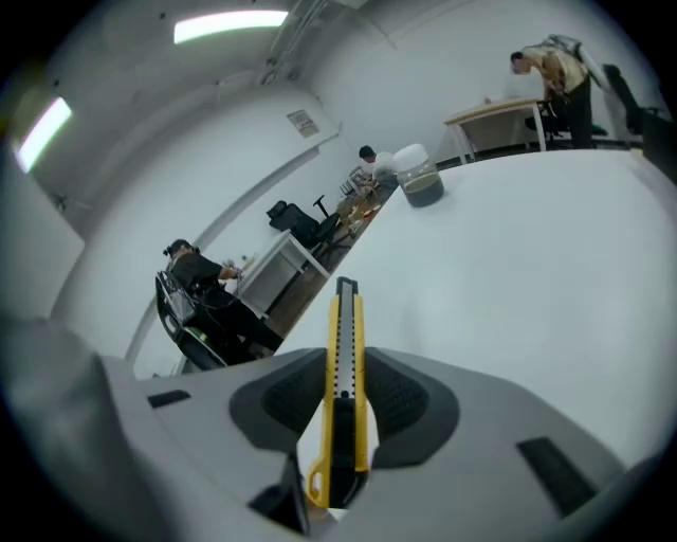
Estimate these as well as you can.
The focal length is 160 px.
[request] Compute the norm of the vector from the yellow utility knife seen at (343,360) to pixel (323,147).
[reply] Around 3.4 metres, point to point.
[request] What's the range from the camera to the yellow utility knife seen at (343,360)?
[reply] 0.1 metres.
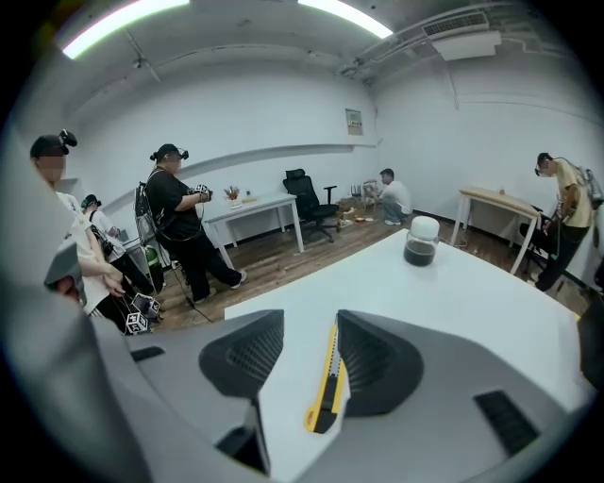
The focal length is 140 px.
[request] Compute the norm of the vector from pixel (195,129) to pixel (327,136).
[reply] Around 2.1 metres, point to point.
[request] What's the range from the camera to pixel (420,177)?
[reply] 2.2 metres.
